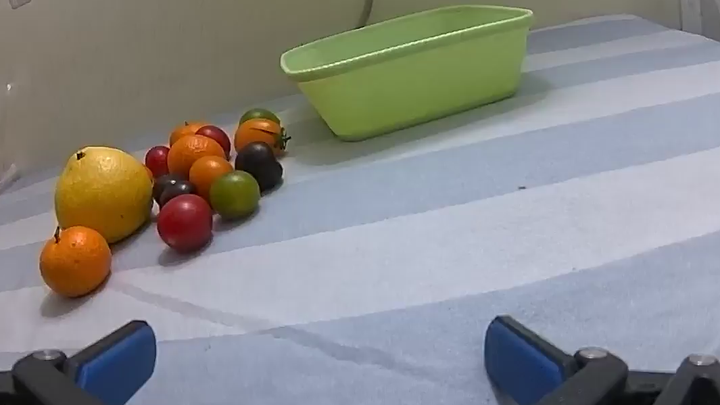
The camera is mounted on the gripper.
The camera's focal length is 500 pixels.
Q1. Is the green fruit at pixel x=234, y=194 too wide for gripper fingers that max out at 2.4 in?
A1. No

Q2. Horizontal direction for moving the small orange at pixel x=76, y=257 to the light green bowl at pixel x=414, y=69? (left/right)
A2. right

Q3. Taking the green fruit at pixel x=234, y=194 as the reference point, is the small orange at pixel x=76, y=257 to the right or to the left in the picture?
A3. left

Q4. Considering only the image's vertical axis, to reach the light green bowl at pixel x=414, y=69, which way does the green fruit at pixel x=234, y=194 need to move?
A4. up

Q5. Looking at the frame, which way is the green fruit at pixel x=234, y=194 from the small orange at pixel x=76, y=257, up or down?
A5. up

